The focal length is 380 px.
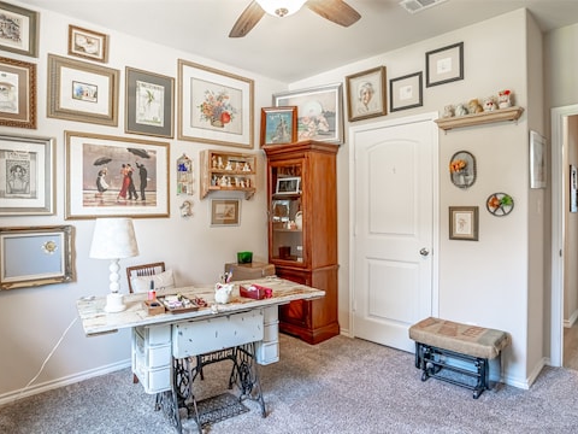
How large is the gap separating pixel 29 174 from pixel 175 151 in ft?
3.91

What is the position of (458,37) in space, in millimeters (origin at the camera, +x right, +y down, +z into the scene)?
(1387, -1478, 3239)

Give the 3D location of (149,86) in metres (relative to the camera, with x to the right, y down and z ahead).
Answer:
(-1.21, -1.13, 3.20)

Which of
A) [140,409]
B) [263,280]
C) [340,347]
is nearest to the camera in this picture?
[140,409]

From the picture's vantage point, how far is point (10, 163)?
8.13ft

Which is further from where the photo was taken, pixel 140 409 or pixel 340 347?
pixel 340 347

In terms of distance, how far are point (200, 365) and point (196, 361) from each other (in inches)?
9.2

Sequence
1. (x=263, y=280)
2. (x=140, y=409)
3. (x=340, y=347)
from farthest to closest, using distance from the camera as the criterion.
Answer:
(x=340, y=347) → (x=263, y=280) → (x=140, y=409)

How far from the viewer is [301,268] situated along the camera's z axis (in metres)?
3.88

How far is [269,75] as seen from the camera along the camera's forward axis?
414 cm

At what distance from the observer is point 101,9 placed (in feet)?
8.66

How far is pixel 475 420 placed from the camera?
98.0 inches

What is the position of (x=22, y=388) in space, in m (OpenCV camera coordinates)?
(-1.89, 1.22, 2.54)

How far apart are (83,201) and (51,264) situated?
52 cm

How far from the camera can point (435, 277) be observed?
343 centimetres

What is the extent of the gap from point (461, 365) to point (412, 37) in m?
2.76

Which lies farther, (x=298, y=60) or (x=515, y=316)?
(x=298, y=60)

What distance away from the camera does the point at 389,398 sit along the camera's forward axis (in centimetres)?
273

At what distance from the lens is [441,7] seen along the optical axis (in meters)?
2.86

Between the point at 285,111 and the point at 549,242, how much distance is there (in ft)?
8.93

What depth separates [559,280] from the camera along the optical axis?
3380 mm

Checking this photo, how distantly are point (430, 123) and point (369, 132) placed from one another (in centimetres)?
62
